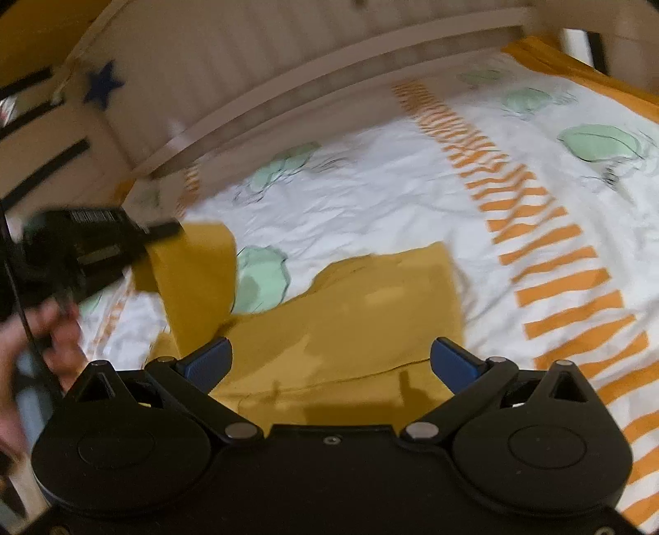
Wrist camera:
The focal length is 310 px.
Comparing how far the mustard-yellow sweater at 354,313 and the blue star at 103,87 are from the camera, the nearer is the mustard-yellow sweater.
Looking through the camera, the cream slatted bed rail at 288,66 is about 34.7 inches away.
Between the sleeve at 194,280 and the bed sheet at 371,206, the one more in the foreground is the sleeve.
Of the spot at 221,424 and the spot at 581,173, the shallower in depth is the spot at 221,424.
